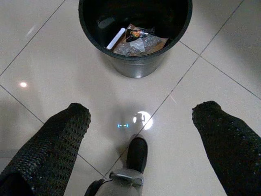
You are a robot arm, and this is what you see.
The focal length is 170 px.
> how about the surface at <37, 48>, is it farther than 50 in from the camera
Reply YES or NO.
NO
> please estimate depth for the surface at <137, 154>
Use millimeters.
Around 533 mm.
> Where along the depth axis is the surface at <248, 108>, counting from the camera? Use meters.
0.578 m from the camera.
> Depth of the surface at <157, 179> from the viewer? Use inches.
I'd say 22.2 in.
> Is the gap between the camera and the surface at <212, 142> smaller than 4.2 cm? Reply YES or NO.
NO
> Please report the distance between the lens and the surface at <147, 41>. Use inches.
About 21.3 in from the camera.
